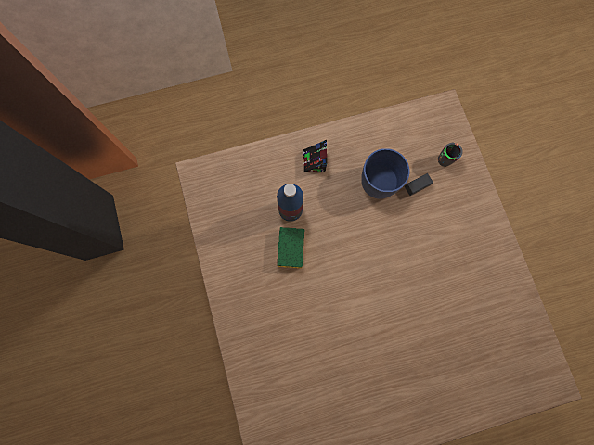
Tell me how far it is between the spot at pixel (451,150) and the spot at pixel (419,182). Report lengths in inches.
About 5.5 in.
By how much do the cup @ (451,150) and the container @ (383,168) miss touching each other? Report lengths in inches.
About 4.8 in.
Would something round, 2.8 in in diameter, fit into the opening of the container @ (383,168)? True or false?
True.
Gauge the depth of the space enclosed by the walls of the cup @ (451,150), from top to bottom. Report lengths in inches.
About 2.5 in.
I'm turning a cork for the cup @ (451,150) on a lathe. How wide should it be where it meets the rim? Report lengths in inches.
About 1.7 in.
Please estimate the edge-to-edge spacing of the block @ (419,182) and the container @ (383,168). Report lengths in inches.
About 0.6 in.
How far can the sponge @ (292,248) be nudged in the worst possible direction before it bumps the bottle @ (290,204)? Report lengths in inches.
About 1.0 in.
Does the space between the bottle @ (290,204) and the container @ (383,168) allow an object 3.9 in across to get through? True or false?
True.
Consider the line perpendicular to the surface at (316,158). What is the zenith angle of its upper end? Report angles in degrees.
About 48°.
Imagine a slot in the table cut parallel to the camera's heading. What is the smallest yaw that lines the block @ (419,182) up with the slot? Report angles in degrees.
About 60°.
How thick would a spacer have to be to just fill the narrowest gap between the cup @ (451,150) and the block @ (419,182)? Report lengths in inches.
About 2.2 in.
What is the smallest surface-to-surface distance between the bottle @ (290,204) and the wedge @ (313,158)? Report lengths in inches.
About 3.5 in.
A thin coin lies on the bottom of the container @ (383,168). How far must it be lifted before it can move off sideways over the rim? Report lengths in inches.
About 3.7 in.
